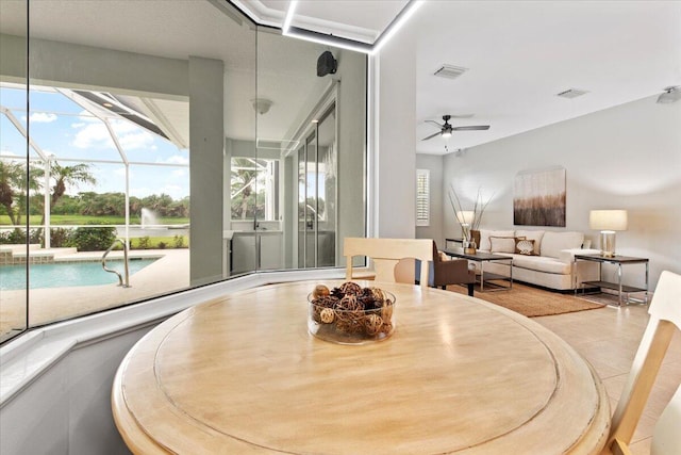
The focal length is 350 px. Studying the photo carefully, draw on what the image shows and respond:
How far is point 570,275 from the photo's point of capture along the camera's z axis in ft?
15.7

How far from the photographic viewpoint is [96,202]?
1446 millimetres

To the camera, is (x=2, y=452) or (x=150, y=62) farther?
(x=150, y=62)

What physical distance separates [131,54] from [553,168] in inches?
245

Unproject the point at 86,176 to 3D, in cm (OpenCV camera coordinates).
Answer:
(-103, -21, 140)

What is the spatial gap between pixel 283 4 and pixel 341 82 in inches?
27.4

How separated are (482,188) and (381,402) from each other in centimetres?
766

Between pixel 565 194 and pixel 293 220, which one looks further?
pixel 565 194

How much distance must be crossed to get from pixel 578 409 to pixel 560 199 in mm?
6163

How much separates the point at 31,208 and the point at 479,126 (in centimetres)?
582

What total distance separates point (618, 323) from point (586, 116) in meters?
3.35

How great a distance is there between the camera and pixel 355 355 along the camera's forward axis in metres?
0.79

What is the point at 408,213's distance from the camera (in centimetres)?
255

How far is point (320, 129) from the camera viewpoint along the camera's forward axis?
310 centimetres

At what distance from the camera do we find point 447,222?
846 centimetres

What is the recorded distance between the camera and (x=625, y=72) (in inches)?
148

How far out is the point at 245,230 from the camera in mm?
2309

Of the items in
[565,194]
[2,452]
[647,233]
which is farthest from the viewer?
[565,194]

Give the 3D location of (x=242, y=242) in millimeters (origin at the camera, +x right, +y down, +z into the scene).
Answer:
(-641, 97, 2256)

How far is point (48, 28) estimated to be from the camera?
49.0 inches

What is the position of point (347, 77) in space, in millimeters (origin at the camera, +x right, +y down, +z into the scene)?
(53, -1155, 2666)

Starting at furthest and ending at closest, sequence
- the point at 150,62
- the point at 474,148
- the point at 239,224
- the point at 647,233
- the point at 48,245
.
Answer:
the point at 474,148 → the point at 647,233 → the point at 239,224 → the point at 150,62 → the point at 48,245

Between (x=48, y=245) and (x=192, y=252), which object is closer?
(x=48, y=245)
